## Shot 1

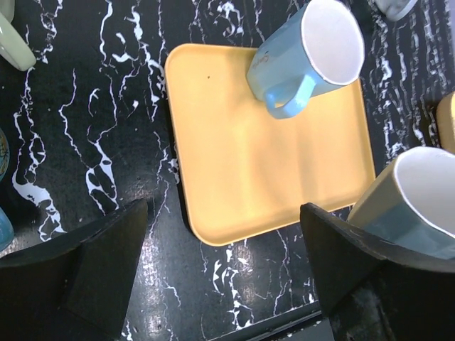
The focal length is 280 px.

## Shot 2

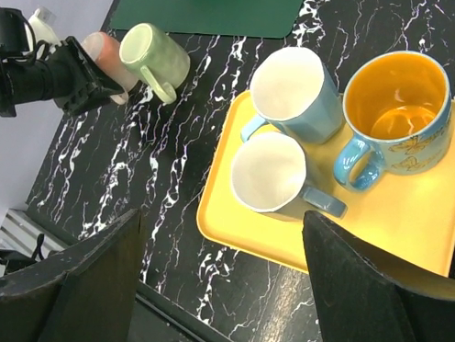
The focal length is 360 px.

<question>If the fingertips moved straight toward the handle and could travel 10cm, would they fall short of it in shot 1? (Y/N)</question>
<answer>Y</answer>
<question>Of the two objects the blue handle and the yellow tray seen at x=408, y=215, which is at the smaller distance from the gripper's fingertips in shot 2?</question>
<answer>blue handle</answer>
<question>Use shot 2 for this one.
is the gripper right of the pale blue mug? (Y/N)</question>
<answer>N</answer>
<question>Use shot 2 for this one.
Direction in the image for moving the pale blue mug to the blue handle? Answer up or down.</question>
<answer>down</answer>
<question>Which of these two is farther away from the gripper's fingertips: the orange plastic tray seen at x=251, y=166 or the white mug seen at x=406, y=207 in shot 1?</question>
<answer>orange plastic tray</answer>
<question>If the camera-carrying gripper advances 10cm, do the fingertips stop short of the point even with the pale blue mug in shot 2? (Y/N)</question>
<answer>Y</answer>
